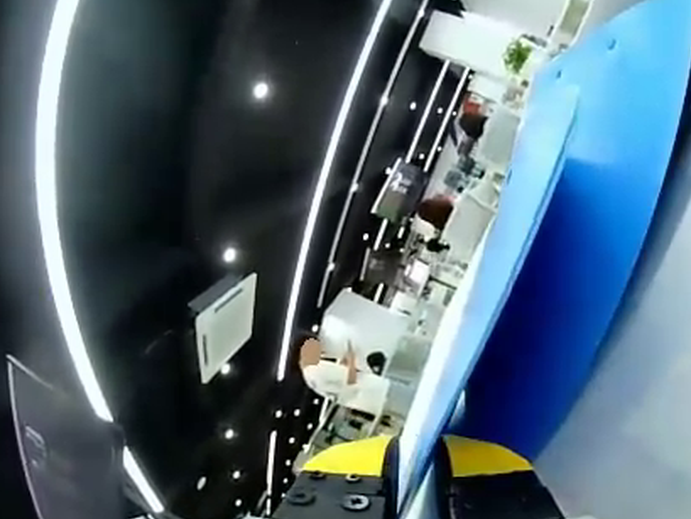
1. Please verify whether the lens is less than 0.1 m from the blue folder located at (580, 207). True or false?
False
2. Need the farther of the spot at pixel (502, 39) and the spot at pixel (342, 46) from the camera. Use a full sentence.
Depth comparison of the spot at pixel (502, 39) and the spot at pixel (342, 46): the farther is the spot at pixel (502, 39).
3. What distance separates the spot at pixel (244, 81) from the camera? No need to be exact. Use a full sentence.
Looking through the camera, the spot at pixel (244, 81) is about 2.7 m away.
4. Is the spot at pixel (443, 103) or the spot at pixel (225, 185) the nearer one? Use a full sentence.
Checking the spot at pixel (443, 103) against the spot at pixel (225, 185), the one with less depth is the spot at pixel (225, 185).
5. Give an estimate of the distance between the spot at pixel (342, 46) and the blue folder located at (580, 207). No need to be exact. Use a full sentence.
Going straight from the spot at pixel (342, 46) to the blue folder located at (580, 207) covers 4.1 m.
